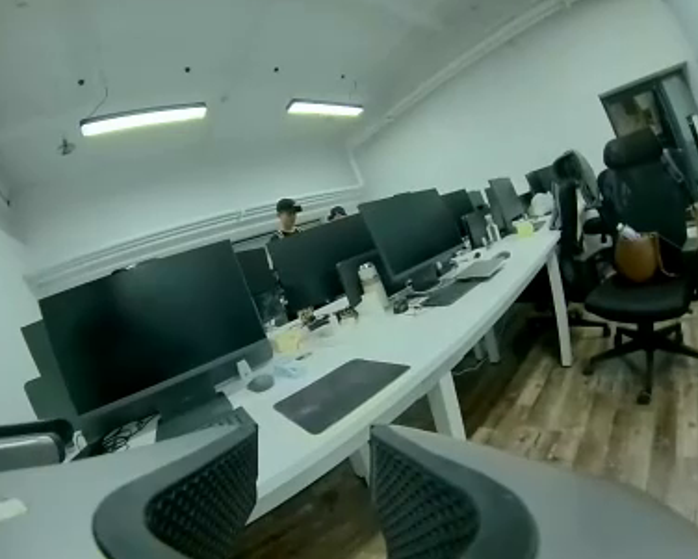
From where the picture was taken, the spot at x=336, y=468 is about 1.27 meters away.
From the lens, the spot at x=127, y=84 is about 2.03 meters away.
The camera sees the spot at x=205, y=47 at a depth of 2.18 meters.
The camera depth at the spot at x=407, y=246 is 1.12 meters.
Between the spot at x=223, y=281 and the spot at x=175, y=175, the one closer to the camera is the spot at x=223, y=281.
From the viewpoint of this photo, the spot at x=86, y=195 is 2.45 meters away.
The actual distance between the spot at x=205, y=47 and the spot at x=127, y=84 is close to 0.91 meters.
